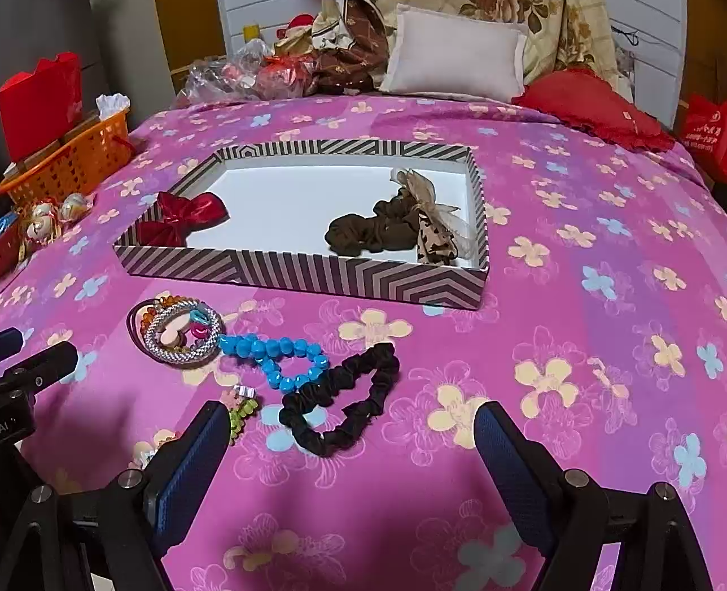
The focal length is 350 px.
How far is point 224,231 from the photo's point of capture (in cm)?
32.5

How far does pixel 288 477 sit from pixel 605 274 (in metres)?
0.298

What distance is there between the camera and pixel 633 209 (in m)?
0.347

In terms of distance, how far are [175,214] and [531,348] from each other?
0.347 meters

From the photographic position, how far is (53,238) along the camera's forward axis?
0.386 m

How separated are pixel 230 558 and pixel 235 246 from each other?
0.256m

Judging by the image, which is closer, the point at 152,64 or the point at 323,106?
the point at 323,106

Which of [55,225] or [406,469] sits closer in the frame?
[406,469]

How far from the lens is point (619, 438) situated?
0.511 feet

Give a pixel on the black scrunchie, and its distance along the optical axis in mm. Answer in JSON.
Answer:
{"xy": [344, 401], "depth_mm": 193}

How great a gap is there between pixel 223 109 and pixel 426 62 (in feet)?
1.897

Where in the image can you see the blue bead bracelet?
(282, 359)

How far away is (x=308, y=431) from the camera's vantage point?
165 millimetres

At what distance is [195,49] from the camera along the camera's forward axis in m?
1.080

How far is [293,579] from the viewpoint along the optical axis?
0.394ft

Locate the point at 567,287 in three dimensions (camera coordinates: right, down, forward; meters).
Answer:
(0.166, -0.008, 0.249)

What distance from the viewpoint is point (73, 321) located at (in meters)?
0.252

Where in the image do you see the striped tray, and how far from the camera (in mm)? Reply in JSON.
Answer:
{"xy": [344, 274], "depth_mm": 235}

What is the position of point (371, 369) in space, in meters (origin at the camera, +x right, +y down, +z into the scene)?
(0.005, 0.044, 0.204)

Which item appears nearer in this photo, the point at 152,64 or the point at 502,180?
the point at 502,180
